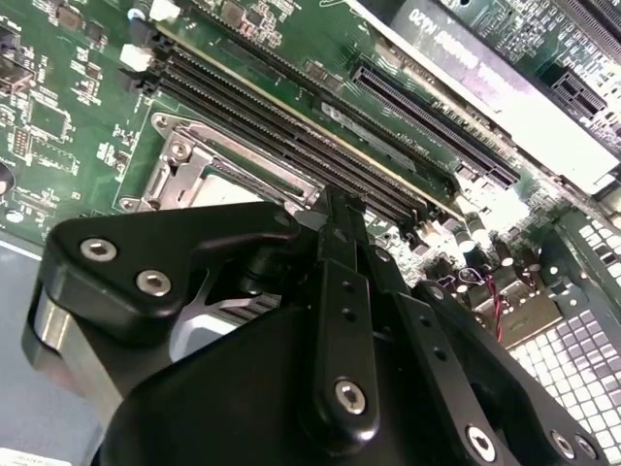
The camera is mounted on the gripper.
How much distance separates the camera from the spot at <364, 147>? Answer in centimeters. Format: JSON
=> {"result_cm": 14.5}
Which lies at the greater depth: the spot at <114, 58> or the spot at <416, 200>? Format: JSON
=> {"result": "spot at <416, 200>"}
The spot at <106, 190> is how far from the camera? Answer in centimeters. Format: JSON
=> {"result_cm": 19.9}
Hey, which is nearer the camera, the spot at <433, 325> or the spot at <420, 220>? Format: JSON
=> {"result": "spot at <433, 325>"}
